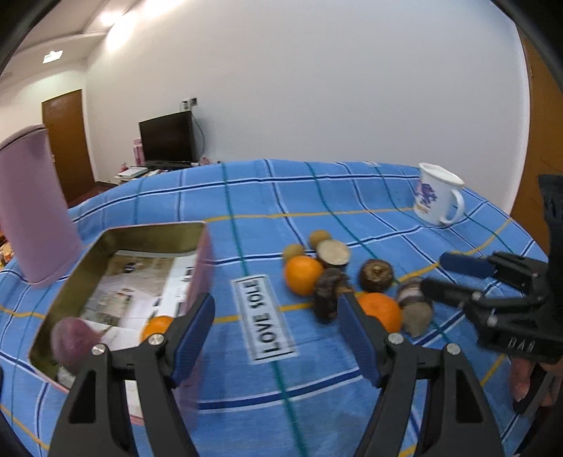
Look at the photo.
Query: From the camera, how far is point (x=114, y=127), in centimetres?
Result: approximately 199.3 cm
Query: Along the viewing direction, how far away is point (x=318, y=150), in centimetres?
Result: approximately 127.6 cm
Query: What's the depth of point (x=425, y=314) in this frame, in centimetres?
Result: approximately 14.4 cm
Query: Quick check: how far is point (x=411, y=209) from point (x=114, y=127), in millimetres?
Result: approximately 3295 mm
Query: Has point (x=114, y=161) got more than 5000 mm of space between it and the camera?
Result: no
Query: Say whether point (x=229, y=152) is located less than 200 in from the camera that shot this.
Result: yes
